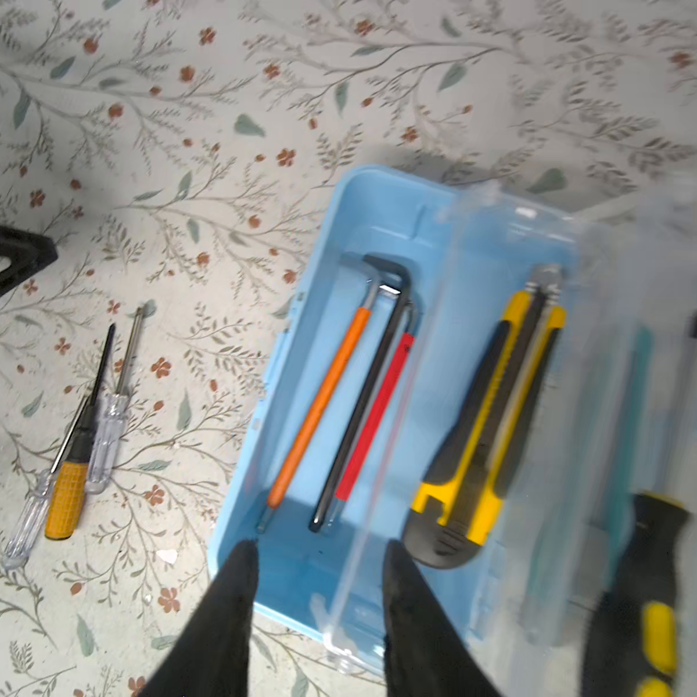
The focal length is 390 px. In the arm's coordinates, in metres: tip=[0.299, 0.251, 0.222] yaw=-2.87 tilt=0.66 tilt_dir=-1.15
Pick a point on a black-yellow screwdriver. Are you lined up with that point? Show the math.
Black-yellow screwdriver: at (631, 654)
Spot straight below the gripper: (347, 464)
Gap right in the image ≈ 0.098 m
Gap up in the image ≈ -0.039 m
Image right, in the arm's axes = (cos(yaw), sin(yaw)) = (cos(-2.87), sin(-2.87)) = (-0.963, -0.268)
Image up, in the arm's axes = (-sin(yaw), cos(yaw)) = (0.268, -0.963)
Move = gap right · image right + gap up · image up = 0.098 · (-0.963, -0.268) + (-0.039) · (0.268, -0.963) = (-0.105, 0.011) m
Goal = tip + move = (0.299, 0.251) + (-0.105, 0.011) = (0.194, 0.262) m
Length of the move = √((-0.105)² + 0.011²) = 0.106 m
Lined up (within 0.02 m)? 0.106 ≥ 0.02, so no
